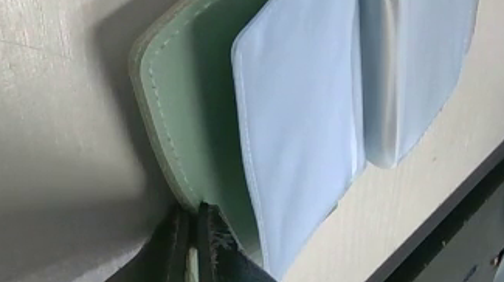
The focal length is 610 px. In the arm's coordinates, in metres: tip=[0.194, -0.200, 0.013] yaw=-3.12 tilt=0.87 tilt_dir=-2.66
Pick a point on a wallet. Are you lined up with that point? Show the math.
Wallet: pixel (307, 64)
Where the gripper would land if it went straight down: (183, 205)
Gap right in the picture: about 0.030 m
Gap up in the picture: about 0.033 m
Picture right, in the arm's axes = (cos(yaw), sin(yaw)) = (cos(-3.12), sin(-3.12)) = (-1.000, -0.022)
Picture up, in the arm's axes = (-sin(yaw), cos(yaw)) = (0.022, -1.000)
Move = gap right * picture right + gap up * picture up = 0.030 * (-1.000, -0.022) + 0.033 * (0.022, -1.000) = (-0.029, -0.034) m
New position = tip + move = (0.194, -0.200) + (-0.029, -0.034) = (0.165, -0.234) m
Distance to move = sqrt((-0.029)^2 + (-0.034)^2) = 0.045 m
Lined up (within 0.02 m)? 0.045 >= 0.02, so no
